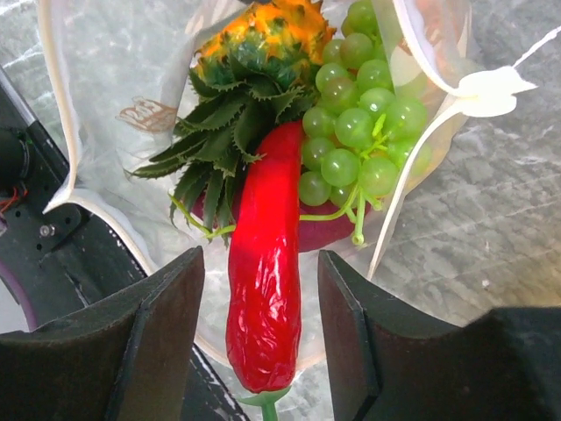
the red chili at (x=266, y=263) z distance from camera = 14.8 centimetres.
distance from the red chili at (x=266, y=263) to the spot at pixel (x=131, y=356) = 7.8 centimetres.
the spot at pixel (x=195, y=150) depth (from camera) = 18.3 centimetres.
